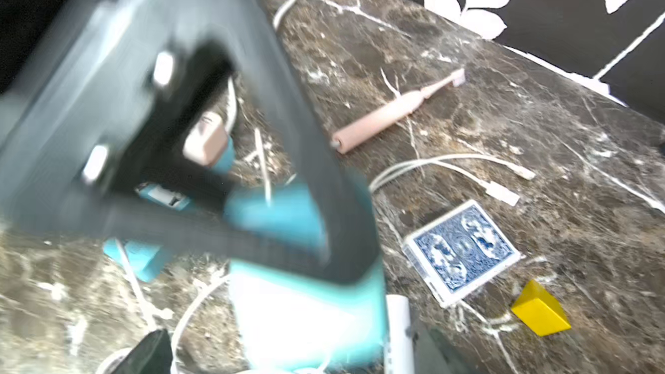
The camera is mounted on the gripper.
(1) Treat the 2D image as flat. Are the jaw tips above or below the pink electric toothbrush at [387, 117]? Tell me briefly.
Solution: The jaw tips appear below the pink electric toothbrush at [387, 117] in the 2D image.
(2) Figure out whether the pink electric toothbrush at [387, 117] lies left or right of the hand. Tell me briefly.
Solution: Right, no doubt.
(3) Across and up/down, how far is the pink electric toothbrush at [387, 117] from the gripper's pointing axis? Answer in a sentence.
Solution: Move the gripper 120 mm to the right and 58 mm down.
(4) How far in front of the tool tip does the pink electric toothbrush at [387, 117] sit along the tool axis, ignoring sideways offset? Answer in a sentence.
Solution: I'd say 326 mm.
